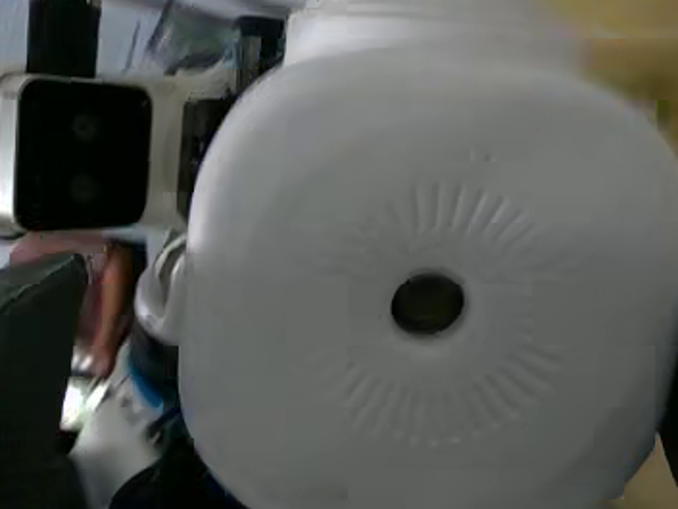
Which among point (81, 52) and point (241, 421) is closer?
point (241, 421)

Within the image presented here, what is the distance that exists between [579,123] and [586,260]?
0.049ft

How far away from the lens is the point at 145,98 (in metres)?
0.205

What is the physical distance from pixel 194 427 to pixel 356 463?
0.065ft

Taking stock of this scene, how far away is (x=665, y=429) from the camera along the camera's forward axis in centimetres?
9.8

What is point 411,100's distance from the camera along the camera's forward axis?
7.8 cm

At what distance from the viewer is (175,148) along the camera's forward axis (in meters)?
0.219

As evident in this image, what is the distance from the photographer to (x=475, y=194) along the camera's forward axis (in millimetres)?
82

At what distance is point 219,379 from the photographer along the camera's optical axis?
89 mm

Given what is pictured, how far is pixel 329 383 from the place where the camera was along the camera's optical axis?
8.9 centimetres

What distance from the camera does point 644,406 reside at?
88 mm

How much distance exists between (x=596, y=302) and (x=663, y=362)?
0.44 inches

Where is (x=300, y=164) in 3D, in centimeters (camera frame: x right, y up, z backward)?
(-0.4, 1.0, -8.0)

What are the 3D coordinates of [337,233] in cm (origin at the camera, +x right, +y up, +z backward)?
(0.0, 0.2, -8.2)

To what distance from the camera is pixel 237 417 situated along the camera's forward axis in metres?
0.089

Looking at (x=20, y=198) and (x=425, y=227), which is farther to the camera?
(x=20, y=198)

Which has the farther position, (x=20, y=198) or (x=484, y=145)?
(x=20, y=198)

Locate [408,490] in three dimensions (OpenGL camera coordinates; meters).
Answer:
(0.008, -0.028, -0.091)
